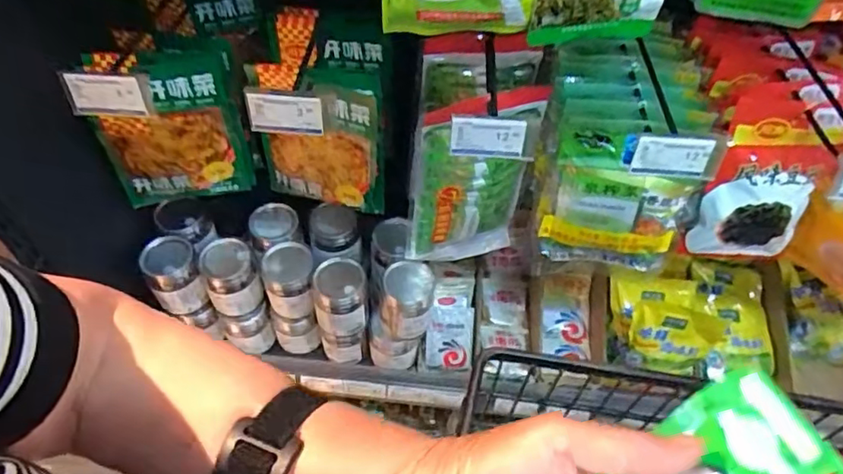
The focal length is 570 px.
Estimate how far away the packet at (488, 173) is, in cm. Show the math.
Endpoints: (487, 95), (443, 261)
Physical size ≈ 20.5 cm
Size in pixels = √((487 - 443)² + (261 - 95)²) = 172 px
Distance = focal length · physical size / size in pixels = 570 · 20.5 / 172 = 67.9 cm
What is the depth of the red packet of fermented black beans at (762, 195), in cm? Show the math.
Endpoints: (695, 211), (842, 211)
Physical size ≈ 17.2 cm
Size in pixels = 842 - 695 = 147 px
Distance = focal length · physical size / size in pixels = 570 · 17.2 / 147 = 66.7 cm
